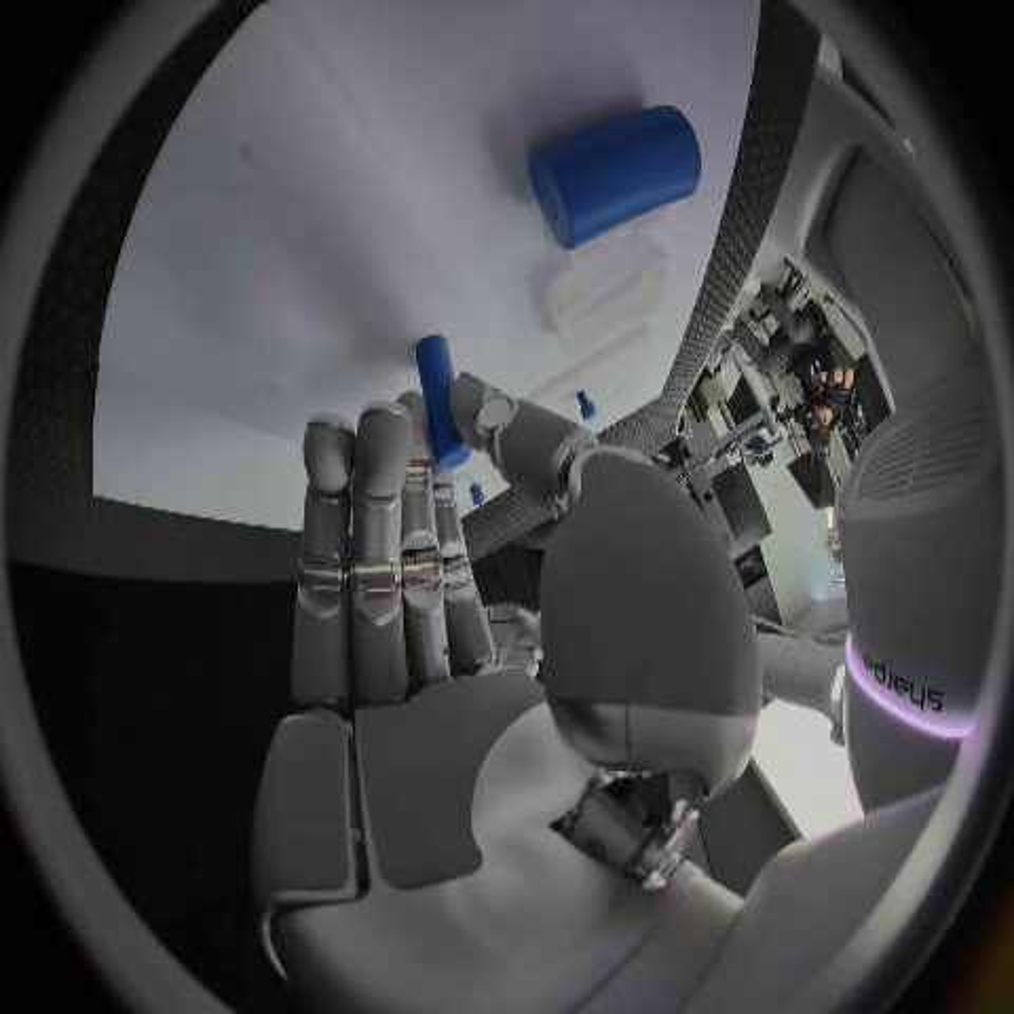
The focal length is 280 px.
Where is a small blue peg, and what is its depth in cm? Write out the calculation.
Location: (438, 398)
Edge pixels: (427, 336), (453, 465)
Size in the image = √((453 - 427)² + (465 - 336)²) = 132 px
True size ≈ 5.0 cm
Depth = focal length × true size / size in the image = 280 × 5.0 / 132 = 10.6 cm
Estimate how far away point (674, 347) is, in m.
0.239
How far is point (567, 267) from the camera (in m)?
0.127
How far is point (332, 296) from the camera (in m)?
0.087
